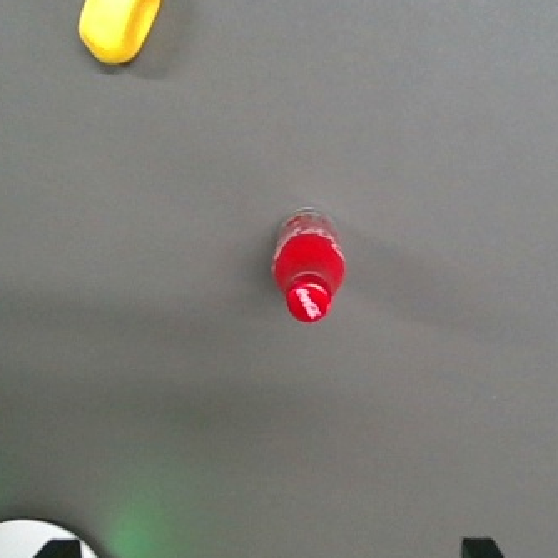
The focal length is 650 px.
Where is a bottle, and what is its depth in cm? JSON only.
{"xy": [309, 263], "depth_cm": 42.2}
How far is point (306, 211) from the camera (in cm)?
55.2
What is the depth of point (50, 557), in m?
0.134
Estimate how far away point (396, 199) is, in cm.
55.0
